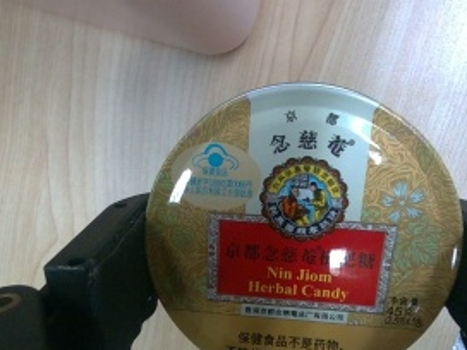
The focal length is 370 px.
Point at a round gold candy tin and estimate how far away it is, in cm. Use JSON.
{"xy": [304, 172], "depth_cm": 7.7}
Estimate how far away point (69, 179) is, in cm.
22.2
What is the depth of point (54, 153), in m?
0.220
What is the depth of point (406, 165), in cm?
7.6
